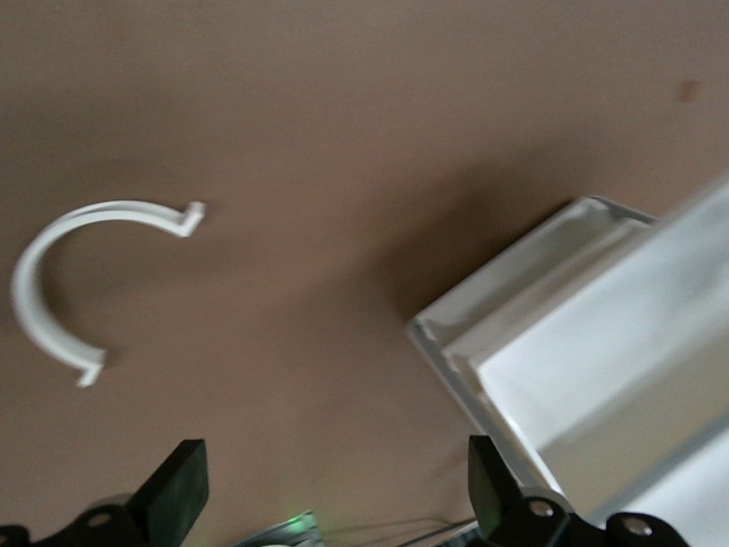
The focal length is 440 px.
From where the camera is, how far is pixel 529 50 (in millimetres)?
425

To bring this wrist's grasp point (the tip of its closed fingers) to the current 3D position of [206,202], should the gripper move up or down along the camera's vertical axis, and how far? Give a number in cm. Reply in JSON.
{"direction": "up", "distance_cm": 12.9}

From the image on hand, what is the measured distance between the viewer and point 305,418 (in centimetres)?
54.5

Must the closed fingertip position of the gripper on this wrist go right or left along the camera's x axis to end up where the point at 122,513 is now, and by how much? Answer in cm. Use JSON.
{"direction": "left", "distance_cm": 4.9}

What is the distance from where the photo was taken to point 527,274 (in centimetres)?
52.3

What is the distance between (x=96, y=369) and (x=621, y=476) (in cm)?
44.1

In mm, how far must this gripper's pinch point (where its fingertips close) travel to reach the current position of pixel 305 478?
485

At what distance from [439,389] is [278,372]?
0.763ft

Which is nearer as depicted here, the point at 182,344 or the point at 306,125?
the point at 306,125

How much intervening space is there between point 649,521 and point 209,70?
14.66 inches

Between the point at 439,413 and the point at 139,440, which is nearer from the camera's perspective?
the point at 139,440

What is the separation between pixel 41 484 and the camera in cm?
45.5

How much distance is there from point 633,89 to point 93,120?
1.762 feet

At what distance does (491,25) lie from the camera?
401 millimetres

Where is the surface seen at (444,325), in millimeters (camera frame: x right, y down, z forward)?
(91, 56, 526)

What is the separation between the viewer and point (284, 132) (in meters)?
0.38

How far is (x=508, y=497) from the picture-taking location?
0.11 meters

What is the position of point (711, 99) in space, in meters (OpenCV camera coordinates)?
(0.422, -0.220, 0.539)

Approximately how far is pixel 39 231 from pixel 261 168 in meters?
0.18

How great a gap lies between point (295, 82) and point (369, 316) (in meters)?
0.26

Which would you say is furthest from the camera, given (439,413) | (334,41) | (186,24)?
(439,413)

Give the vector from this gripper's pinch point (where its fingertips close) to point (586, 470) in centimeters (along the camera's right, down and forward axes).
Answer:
(17.9, 8.6, 17.4)

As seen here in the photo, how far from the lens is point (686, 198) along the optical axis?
0.61 m

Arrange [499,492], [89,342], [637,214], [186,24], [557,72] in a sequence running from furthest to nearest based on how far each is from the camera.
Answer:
[637,214] → [557,72] → [89,342] → [186,24] → [499,492]

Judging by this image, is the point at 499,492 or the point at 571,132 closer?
the point at 499,492

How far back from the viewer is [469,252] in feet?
1.69

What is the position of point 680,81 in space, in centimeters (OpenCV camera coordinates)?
(36.4, -22.9, 50.9)
